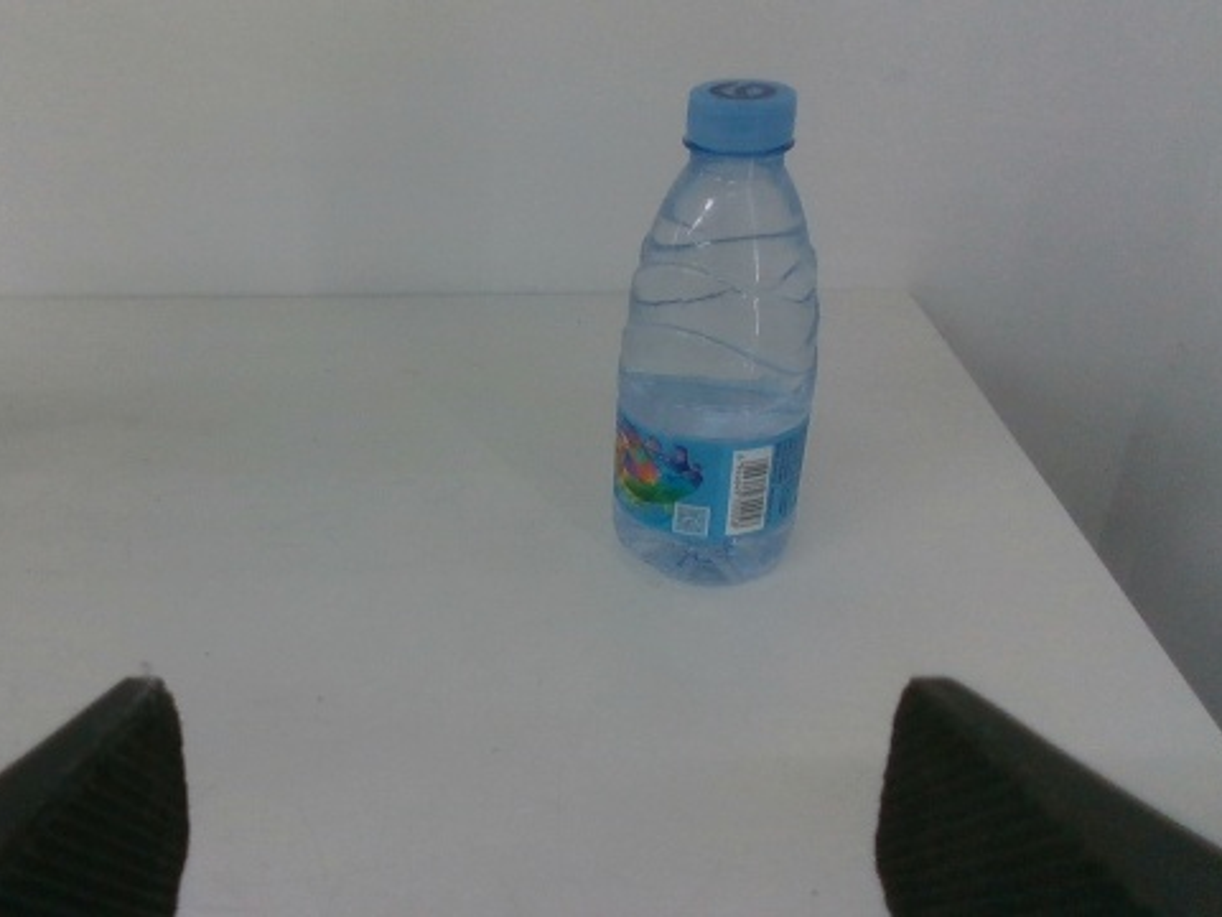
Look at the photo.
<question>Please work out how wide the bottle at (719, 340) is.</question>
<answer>5.9 cm</answer>
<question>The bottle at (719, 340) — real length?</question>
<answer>16.3 cm</answer>
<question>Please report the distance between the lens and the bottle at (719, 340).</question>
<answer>35.6 cm</answer>
